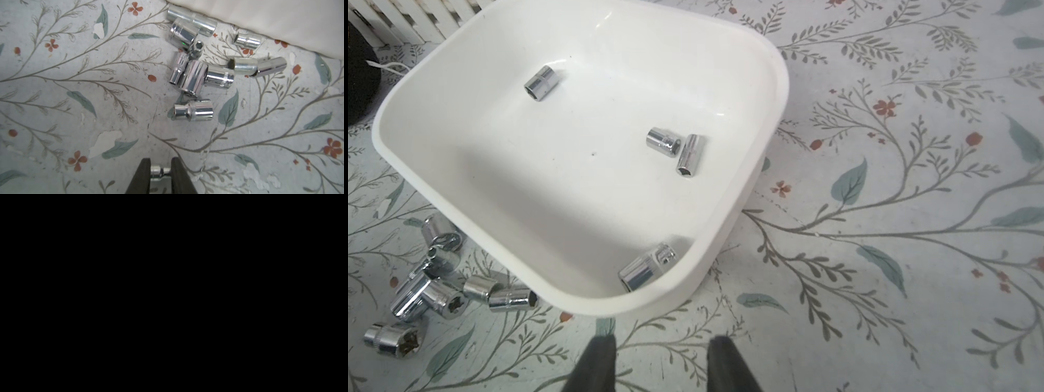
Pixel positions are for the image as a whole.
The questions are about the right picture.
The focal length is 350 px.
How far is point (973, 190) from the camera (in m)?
0.189
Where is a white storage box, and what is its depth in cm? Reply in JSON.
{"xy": [779, 79], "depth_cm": 17.0}
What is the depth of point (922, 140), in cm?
21.1
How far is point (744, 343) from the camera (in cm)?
17.4
